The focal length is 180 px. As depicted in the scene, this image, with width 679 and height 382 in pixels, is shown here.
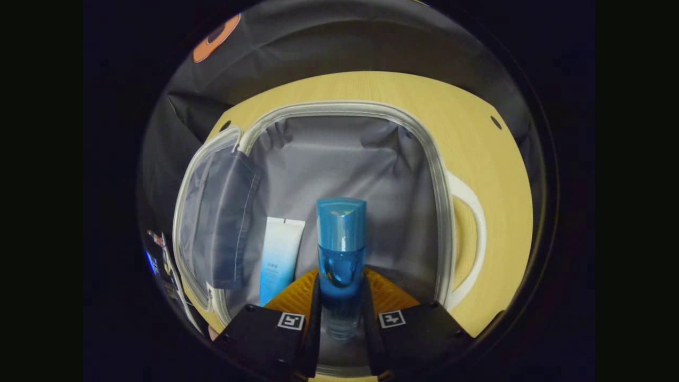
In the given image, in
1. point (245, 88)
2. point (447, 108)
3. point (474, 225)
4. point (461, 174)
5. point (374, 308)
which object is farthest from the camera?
point (245, 88)

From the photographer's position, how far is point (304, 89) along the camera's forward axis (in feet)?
1.195

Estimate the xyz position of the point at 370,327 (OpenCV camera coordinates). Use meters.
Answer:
(0.016, 0.074, 0.057)

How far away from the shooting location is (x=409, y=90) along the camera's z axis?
329mm

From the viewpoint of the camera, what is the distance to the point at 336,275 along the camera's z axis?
0.331 feet

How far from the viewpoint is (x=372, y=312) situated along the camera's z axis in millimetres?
70

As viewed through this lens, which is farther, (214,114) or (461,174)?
(214,114)

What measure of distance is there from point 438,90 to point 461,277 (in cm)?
46.8

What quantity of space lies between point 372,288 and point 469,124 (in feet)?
1.290

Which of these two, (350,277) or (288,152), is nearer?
(350,277)

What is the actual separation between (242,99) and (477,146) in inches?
23.54

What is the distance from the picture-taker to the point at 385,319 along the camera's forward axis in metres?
0.059

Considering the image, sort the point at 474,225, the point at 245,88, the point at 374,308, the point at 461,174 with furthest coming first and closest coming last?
the point at 245,88 → the point at 461,174 → the point at 474,225 → the point at 374,308

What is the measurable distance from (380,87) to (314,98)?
0.514ft

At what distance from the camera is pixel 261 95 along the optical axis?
0.391 metres

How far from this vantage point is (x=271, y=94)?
38.2 cm

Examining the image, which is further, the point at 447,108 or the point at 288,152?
the point at 447,108

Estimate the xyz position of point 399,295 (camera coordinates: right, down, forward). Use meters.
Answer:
(0.039, 0.073, 0.086)

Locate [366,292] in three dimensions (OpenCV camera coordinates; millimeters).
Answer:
(18, 74, 94)

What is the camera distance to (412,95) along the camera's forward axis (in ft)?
1.043

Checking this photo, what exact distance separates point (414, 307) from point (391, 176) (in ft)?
0.537

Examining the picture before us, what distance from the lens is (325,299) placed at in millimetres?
104

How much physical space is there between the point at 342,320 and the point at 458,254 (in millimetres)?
173
